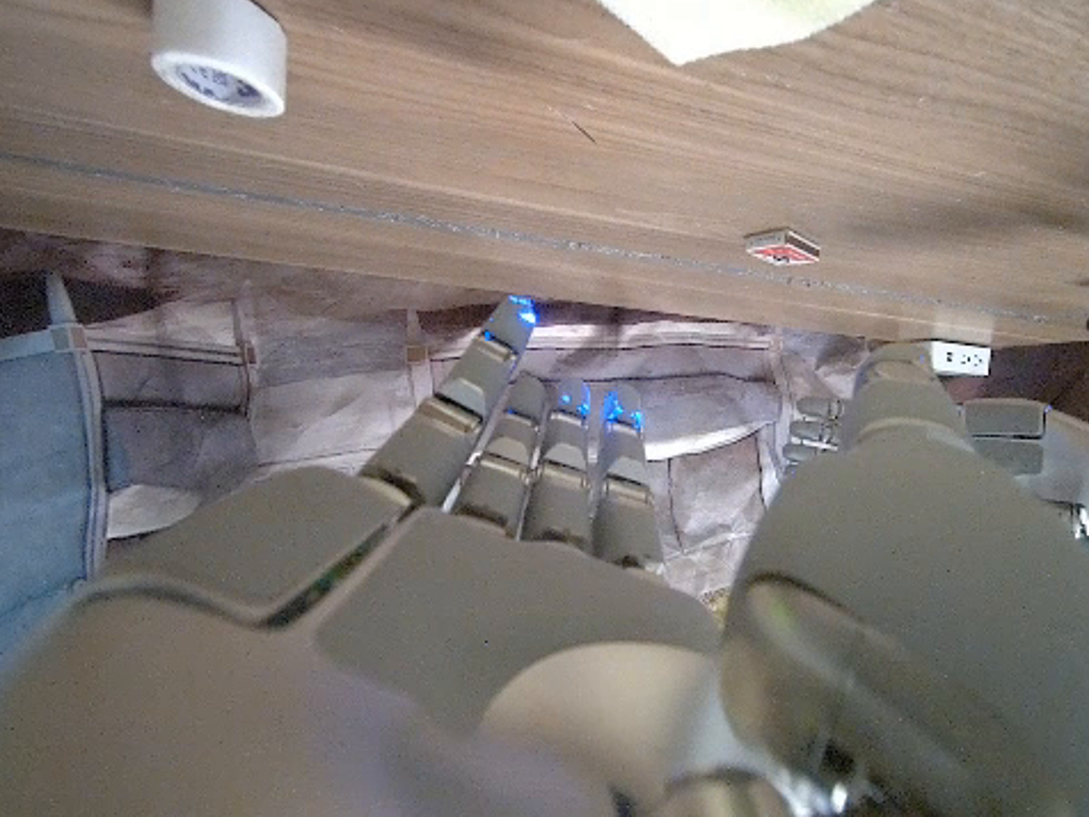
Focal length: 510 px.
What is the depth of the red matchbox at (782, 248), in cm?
41.6
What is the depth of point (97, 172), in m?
0.357
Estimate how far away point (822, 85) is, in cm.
21.2
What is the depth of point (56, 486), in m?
0.550
